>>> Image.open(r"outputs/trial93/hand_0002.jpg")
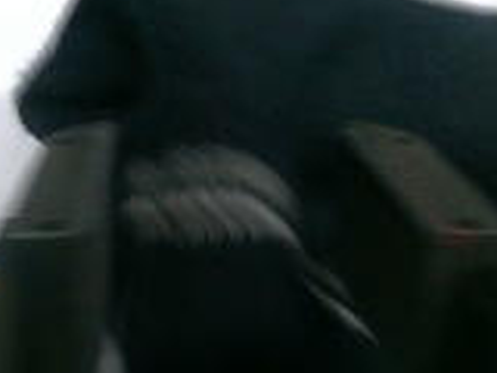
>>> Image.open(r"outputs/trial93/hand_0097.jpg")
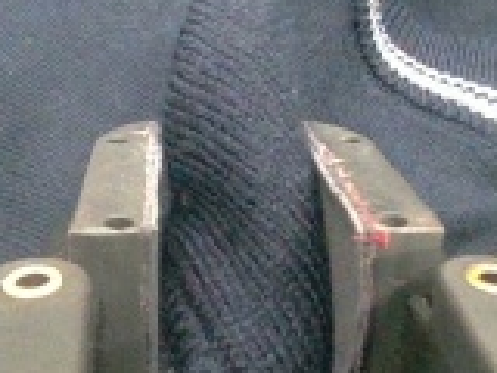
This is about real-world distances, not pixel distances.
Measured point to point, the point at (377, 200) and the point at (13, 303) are 0.051 m apart.
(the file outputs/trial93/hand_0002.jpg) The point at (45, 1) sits 0.194 m from the camera.
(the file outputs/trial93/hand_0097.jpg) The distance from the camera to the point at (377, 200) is 0.096 m.
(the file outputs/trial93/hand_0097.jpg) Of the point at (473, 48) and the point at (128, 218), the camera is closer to the point at (128, 218).
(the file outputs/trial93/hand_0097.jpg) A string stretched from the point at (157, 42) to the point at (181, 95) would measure 0.076 m.
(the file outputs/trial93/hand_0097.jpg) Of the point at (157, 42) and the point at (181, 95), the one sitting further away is the point at (157, 42).
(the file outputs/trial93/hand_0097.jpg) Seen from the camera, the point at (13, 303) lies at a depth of 0.072 m.
